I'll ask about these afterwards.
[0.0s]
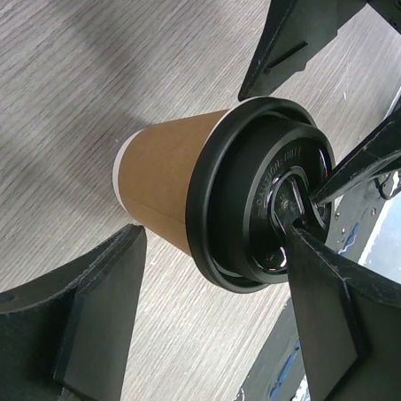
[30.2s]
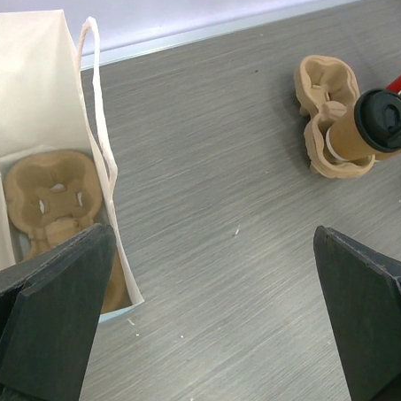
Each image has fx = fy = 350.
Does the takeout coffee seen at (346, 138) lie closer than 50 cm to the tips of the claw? yep
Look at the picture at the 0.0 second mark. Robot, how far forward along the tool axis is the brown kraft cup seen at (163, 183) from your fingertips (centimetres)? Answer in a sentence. The approach-axis offset between the TCP and the brown kraft cup seen at (163, 183) is 2.0 cm.
